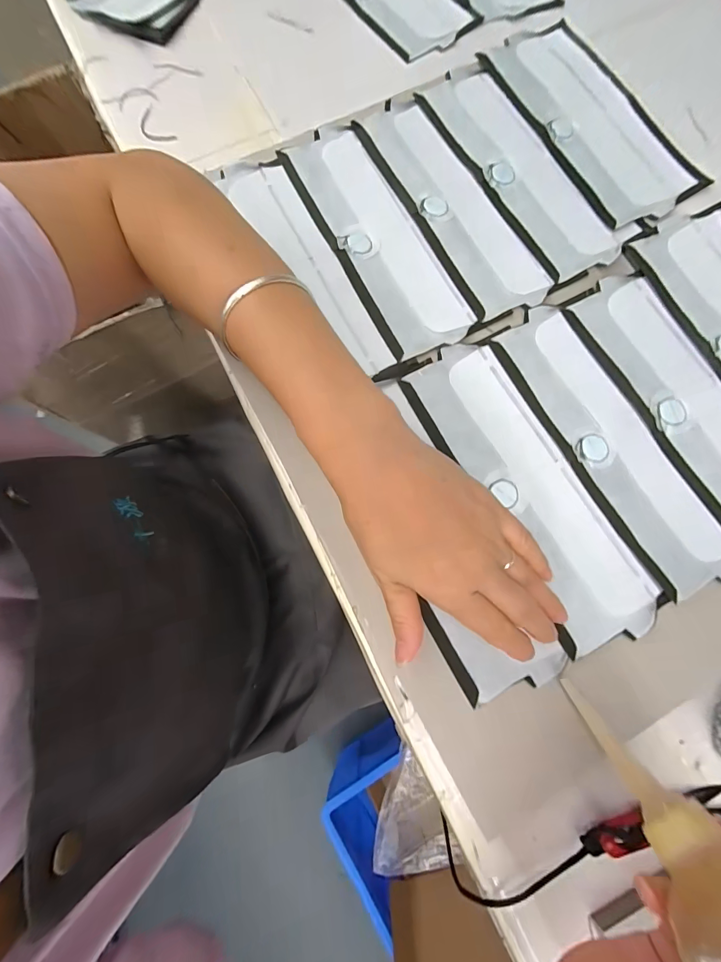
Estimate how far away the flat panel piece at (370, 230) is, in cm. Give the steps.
Edge pixels: (315, 139), (443, 345)
Physical size ≈ 21.0 cm
Size in the image = √((443 - 315)² + (345 - 139)²) = 243 px
Focal length ≈ 350 px
Depth = focal length × physical size / size in the image = 350 × 21.0 / 243 = 30.2 cm
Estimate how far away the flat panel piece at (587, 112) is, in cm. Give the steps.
Edge pixels: (532, 35), (668, 213)
Physical size ≈ 20.8 cm
Size in the image = √((668 - 532)² + (213 - 35)²) = 224 px
Depth = focal length × physical size / size in the image = 350 × 20.8 / 224 = 32.5 cm
